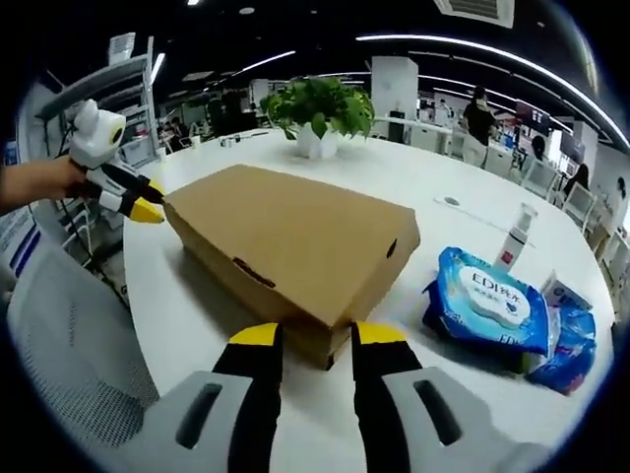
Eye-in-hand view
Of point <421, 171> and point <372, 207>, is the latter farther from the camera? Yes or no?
No
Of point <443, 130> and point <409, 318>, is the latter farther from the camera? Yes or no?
No
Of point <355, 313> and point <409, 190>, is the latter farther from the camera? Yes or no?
Yes
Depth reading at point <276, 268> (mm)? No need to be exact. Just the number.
125
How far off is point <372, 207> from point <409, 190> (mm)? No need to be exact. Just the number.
338
